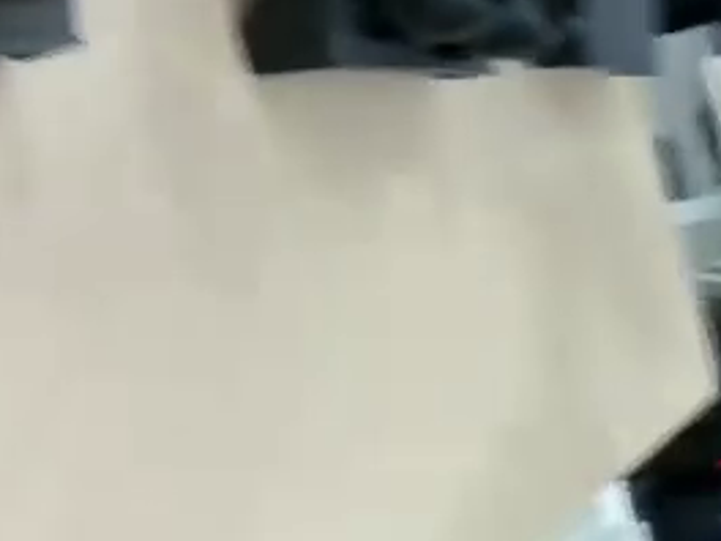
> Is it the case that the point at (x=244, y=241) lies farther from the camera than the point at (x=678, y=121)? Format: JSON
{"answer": false}
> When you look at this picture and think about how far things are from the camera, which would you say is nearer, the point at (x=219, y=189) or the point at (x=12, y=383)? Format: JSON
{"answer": "point at (x=12, y=383)"}
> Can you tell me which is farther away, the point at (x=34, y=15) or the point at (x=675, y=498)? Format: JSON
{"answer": "point at (x=675, y=498)"}
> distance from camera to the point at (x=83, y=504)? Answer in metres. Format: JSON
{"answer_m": 0.448}
